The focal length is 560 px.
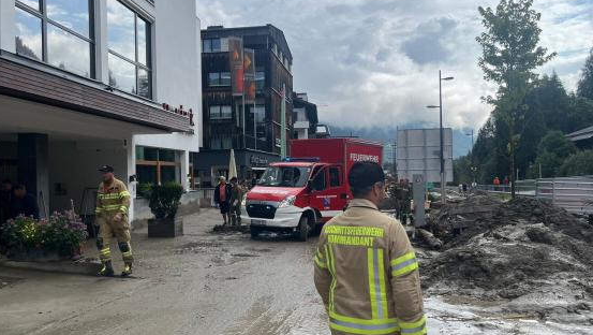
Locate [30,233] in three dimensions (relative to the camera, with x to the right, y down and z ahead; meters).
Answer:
(-4.67, 1.16, 9.73)

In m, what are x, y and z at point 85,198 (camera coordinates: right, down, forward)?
(-6.51, 0.94, 17.10)

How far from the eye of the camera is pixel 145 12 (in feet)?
57.7

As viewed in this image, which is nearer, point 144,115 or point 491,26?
point 144,115

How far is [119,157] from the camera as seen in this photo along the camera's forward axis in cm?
1675

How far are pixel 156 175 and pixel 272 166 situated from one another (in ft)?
21.0

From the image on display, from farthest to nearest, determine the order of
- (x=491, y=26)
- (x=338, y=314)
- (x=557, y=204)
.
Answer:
(x=491, y=26) → (x=557, y=204) → (x=338, y=314)

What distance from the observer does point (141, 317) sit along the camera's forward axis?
690 centimetres

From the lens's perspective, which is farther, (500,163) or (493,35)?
(500,163)

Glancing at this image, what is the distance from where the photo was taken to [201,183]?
156 feet

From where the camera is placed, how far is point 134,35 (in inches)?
671

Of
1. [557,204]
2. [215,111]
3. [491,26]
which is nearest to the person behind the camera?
[557,204]

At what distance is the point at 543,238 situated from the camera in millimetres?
11071

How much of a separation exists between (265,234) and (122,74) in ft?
20.2

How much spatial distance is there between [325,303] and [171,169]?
19.5 metres

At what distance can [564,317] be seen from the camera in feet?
21.9

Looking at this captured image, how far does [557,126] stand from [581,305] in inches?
2919

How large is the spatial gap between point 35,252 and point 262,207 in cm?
615

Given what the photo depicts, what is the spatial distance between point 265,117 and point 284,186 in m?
39.8

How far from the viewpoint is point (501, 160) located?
67.4 metres

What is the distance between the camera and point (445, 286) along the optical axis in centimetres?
865

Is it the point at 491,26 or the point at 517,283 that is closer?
the point at 517,283

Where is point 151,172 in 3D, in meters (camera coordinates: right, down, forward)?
(-5.28, 0.18, 20.28)
